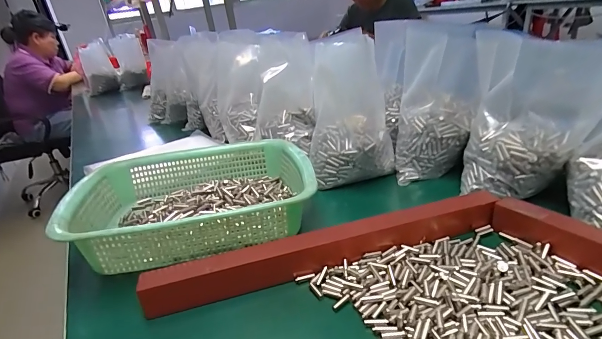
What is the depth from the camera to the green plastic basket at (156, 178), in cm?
46.1
